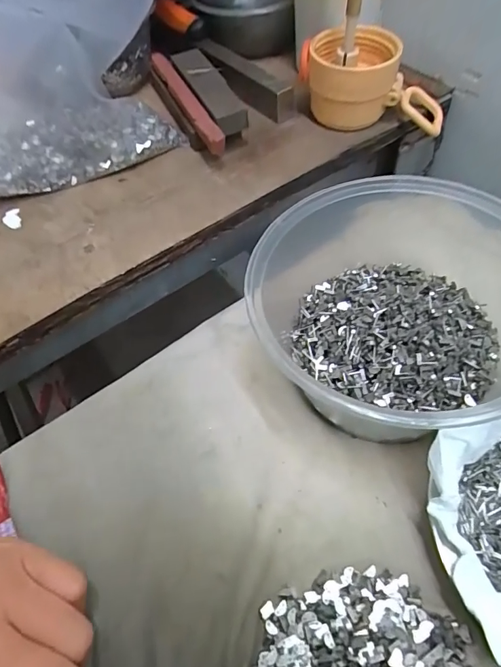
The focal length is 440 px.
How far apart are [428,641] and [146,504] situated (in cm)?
13.7

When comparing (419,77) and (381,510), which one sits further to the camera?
(419,77)

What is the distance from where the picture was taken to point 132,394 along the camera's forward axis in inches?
10.50

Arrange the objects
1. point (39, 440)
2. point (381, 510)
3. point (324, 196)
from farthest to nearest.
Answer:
point (39, 440) > point (324, 196) > point (381, 510)

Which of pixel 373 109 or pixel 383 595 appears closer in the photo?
pixel 383 595

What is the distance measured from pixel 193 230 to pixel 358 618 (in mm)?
231

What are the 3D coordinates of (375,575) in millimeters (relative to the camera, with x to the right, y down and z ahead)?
(55, 106, 193)

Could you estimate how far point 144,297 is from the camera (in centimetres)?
33.0

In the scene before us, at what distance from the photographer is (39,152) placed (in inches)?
12.98

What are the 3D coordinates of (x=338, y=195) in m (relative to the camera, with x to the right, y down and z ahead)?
(0.047, -0.074, 0.234)

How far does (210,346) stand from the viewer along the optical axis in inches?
10.88

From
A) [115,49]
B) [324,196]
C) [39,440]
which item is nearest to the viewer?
[324,196]

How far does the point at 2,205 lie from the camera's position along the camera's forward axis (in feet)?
1.057

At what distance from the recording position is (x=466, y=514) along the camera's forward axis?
0.670 feet

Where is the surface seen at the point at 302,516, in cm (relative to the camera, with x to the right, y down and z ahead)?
(2.5, 8.8, 21.0)

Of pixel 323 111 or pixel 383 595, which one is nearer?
pixel 383 595

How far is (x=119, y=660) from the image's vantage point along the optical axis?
188 mm

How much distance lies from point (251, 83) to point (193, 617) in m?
0.353

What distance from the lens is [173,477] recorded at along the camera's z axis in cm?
22.8

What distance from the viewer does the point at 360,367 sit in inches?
9.08

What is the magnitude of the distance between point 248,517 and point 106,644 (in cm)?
8.1

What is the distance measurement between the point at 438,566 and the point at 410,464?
1.88 inches

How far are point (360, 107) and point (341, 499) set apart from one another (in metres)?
0.268
